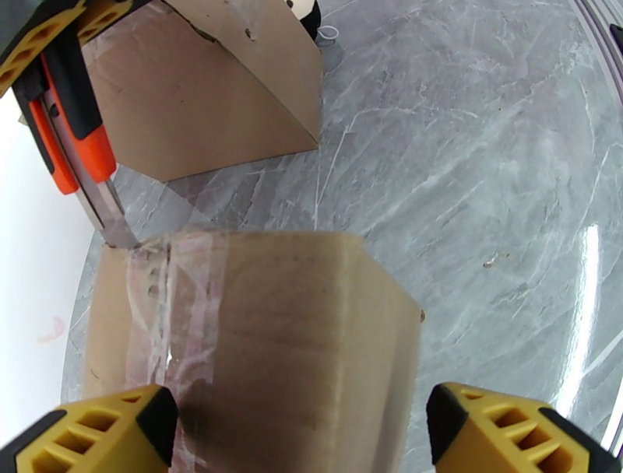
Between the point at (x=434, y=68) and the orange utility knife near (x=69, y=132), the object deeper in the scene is the point at (x=434, y=68).
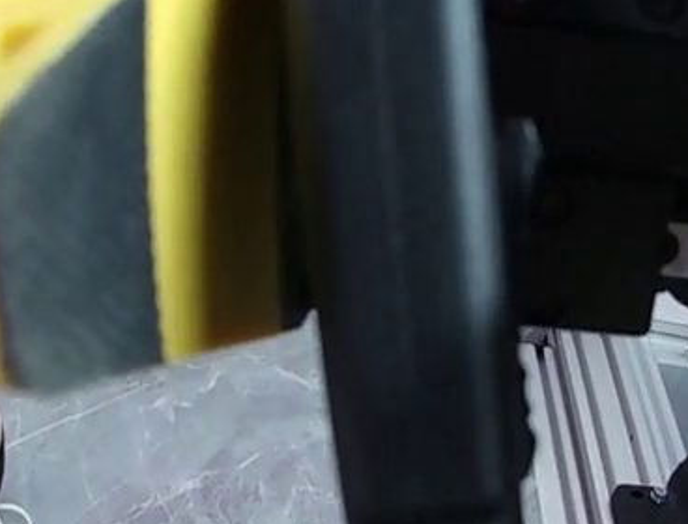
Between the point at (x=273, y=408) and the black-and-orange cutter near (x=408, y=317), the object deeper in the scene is the point at (x=273, y=408).
